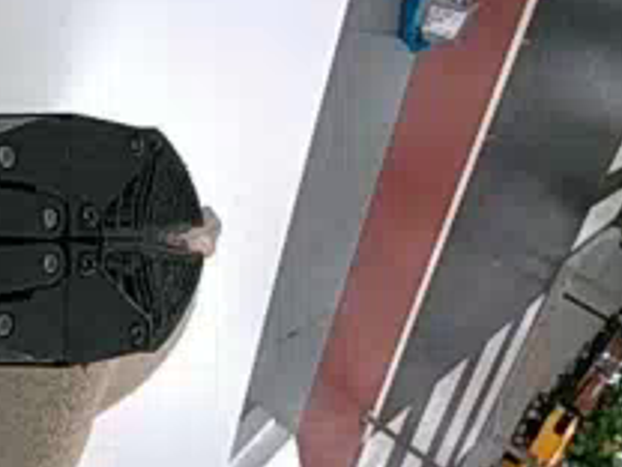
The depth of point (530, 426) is 359.2 in.
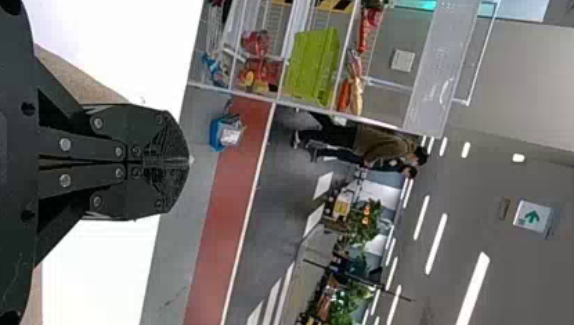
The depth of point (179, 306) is 96.3 in.
